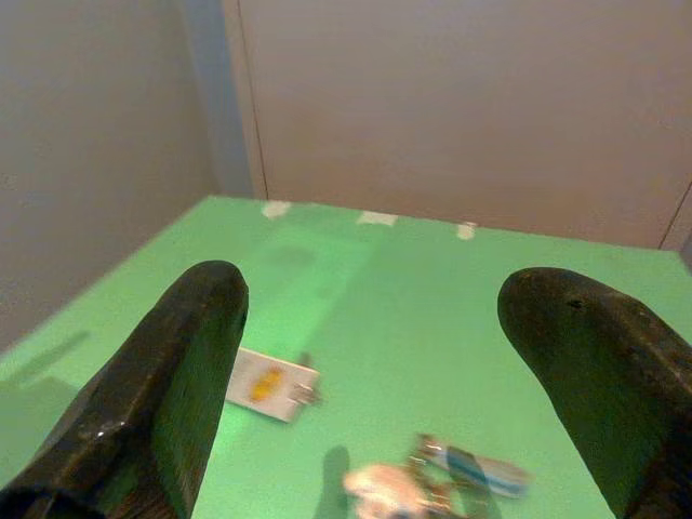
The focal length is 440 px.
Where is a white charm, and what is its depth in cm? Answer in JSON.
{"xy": [390, 494], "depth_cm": 25.1}
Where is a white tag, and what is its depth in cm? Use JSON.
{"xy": [267, 384], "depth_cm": 32.9}
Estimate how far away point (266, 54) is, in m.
0.885
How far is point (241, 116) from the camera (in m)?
0.959
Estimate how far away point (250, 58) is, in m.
0.897
